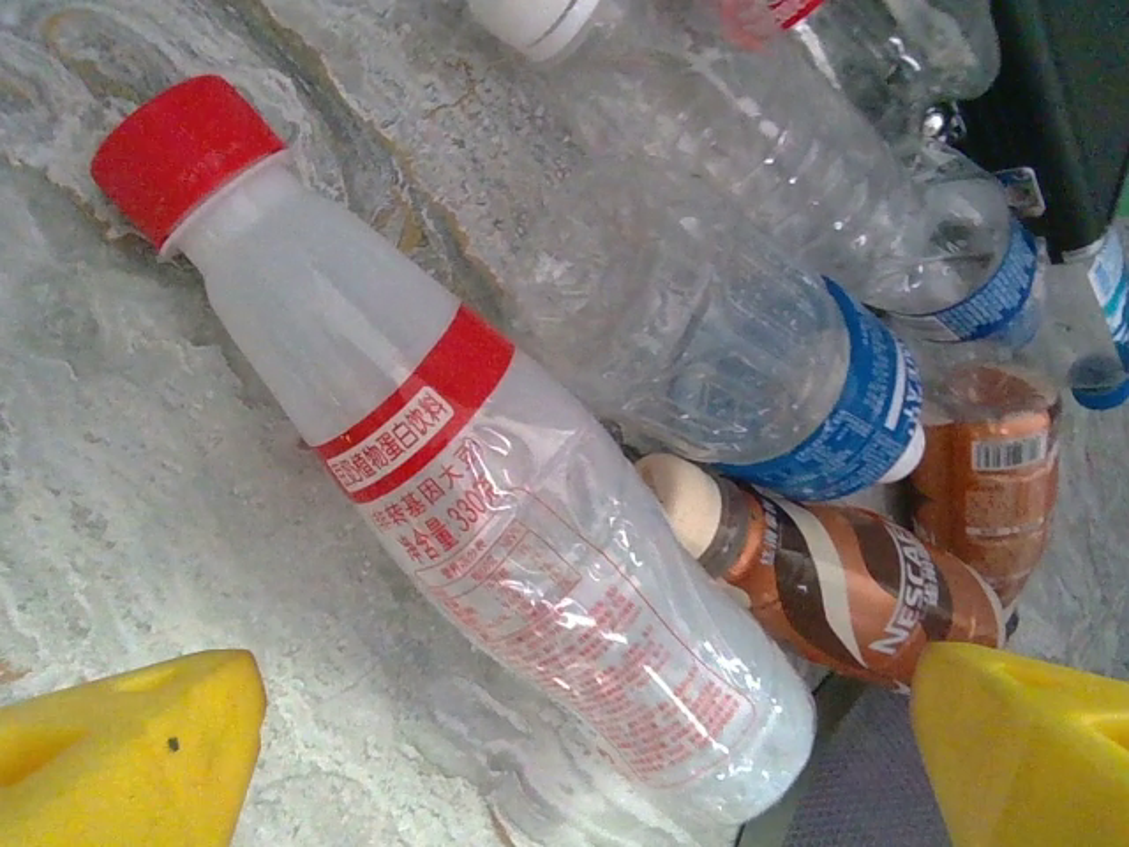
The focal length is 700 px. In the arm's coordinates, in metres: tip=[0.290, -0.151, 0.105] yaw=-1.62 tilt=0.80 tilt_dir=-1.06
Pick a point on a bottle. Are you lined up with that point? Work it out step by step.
Bottle: at (487, 484)
Where the gripper would land if lowered straight down: (328, 558)
Gap right in the picture ~ 0.014 m
Gap up in the picture ~ 0.022 m
Picture right, in the arm's axes = (cos(yaw), sin(yaw)) = (cos(-1.62), sin(-1.62)) = (-0.049, -0.999)
Picture up, in the arm's axes = (-sin(yaw), cos(yaw)) = (0.999, -0.049)
Move = gap right * picture right + gap up * picture up = 0.014 * (-0.049, -0.999) + 0.022 * (0.999, -0.049) = (0.021, -0.015) m
Target = tip + move = (0.290, -0.151) + (0.021, -0.015) = (0.311, -0.166) m
Length of the move = sqrt(0.021**2 + (-0.015)**2) = 0.026 m
Lined up (within 0.02 m)? 0.026 >= 0.02, so no
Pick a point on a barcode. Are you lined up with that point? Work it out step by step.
Barcode: at (1025, 450)
Where the gripper would land if lowered straight down: (328, 558)
Gap right in the picture ~ 0.259 m
Gap up in the picture ~ 0.013 m
Picture right, in the arm's axes = (cos(yaw), sin(yaw)) = (cos(-1.62), sin(-1.62)) = (-0.049, -0.999)
Picture up, in the arm's axes = (-sin(yaw), cos(yaw)) = (0.999, -0.049)
Move = gap right * picture right + gap up * picture up = 0.259 * (-0.049, -0.999) + 0.013 * (0.999, -0.049) = (0.000, -0.259) m
Target = tip + move = (0.290, -0.151) + (0.000, -0.259) = (0.290, -0.410) m
Length of the move = sqrt(0.000**2 + (-0.259)**2) = 0.259 m
Lined up (within 0.02 m)? 0.259 >= 0.02, so no
